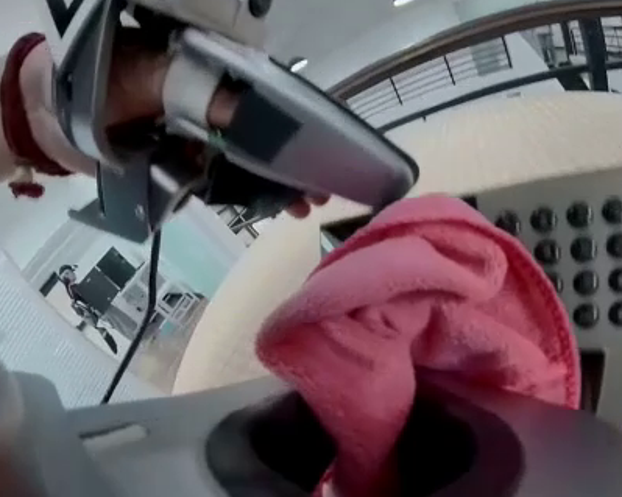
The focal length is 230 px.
Where along the depth axis is the spot at pixel column 484, row 74, counting from the camera? Tell me briefly.
Roughly 4.1 m from the viewpoint.
How far is the spot at pixel column 484, row 74 from the spot at pixel column 342, row 42? Tell me briefly.
3.8 m
what is distance of the spot at pixel column 323, row 30 to the camera
Tell me briefly.
4.4 m from the camera.
Is the spot at pixel column 552, row 128 nearer the camera than the spot at pixel column 151, row 212, or is it the reverse? Answer in a sentence.
The spot at pixel column 151, row 212 is the nearer one.
So how far away from us is the spot at pixel column 359, row 44 in this picture? Answer in a sentence.
That's 4.7 m.
The spot at pixel column 342, row 42 is less than 7.4 m from camera, true? Answer yes or no.
yes
